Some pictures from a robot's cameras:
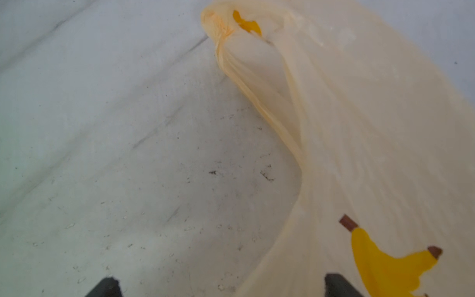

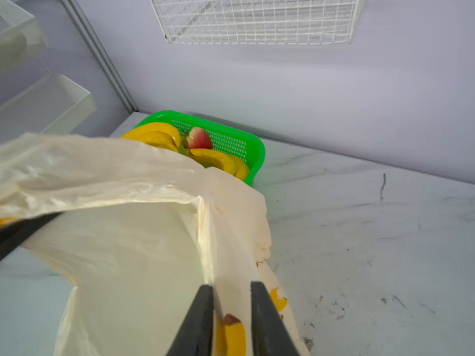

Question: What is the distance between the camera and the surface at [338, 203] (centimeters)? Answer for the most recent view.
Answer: Approx. 46.1 cm.

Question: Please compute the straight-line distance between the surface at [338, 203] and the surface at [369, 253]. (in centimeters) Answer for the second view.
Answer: Approx. 10.0 cm.

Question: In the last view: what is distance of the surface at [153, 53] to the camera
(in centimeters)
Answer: Approx. 59.2 cm.

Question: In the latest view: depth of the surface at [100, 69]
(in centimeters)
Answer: Approx. 69.9 cm.

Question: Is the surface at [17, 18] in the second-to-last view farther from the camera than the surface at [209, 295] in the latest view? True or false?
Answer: True.

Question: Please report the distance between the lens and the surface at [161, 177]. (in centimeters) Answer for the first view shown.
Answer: Approx. 17.6 cm.

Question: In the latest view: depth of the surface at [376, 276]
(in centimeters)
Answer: Approx. 37.9 cm.

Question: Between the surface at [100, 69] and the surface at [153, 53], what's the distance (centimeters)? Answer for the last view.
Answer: Approx. 25.1 cm.

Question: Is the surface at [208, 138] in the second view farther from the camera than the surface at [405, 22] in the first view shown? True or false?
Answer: True.

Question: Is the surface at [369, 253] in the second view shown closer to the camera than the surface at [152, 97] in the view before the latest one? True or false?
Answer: False.

